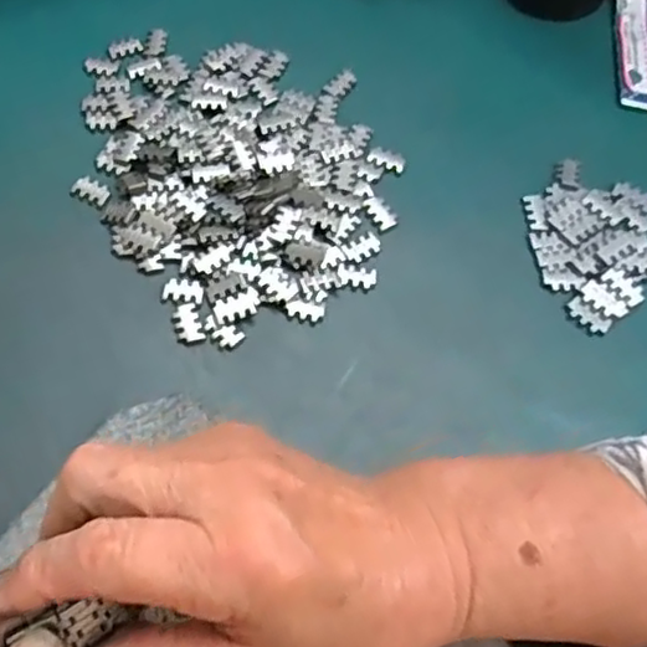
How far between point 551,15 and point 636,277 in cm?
17.9

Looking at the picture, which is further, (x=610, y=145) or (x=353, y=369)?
(x=610, y=145)

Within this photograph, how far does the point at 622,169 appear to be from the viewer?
0.45 meters

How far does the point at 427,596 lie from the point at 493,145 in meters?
0.27

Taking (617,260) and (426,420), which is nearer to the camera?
(426,420)

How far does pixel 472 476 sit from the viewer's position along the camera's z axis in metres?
0.28

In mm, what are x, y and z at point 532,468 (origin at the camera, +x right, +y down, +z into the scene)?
(70, 49, 287)

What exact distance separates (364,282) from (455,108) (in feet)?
0.41

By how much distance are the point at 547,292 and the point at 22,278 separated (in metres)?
0.26

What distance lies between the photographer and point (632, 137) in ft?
1.49

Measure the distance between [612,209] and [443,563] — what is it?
9.51 inches

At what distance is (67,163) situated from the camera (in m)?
0.41

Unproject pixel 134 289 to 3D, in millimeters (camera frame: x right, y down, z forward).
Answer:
(-93, -17, 383)

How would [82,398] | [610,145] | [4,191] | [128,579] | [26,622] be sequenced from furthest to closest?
[610,145]
[4,191]
[82,398]
[26,622]
[128,579]

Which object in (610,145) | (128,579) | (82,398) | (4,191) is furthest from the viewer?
(610,145)

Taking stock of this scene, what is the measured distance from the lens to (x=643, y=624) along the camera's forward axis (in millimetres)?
268

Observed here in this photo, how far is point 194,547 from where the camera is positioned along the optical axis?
8.66 inches

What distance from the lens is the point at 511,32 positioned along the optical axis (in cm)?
49.0

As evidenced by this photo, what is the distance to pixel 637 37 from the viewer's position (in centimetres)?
48.9

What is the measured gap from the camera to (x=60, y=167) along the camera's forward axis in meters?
0.41

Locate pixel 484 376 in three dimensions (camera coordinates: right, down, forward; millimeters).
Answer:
(73, 24, 385)

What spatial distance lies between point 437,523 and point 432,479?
0.02 metres

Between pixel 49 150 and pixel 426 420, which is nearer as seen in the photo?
pixel 426 420
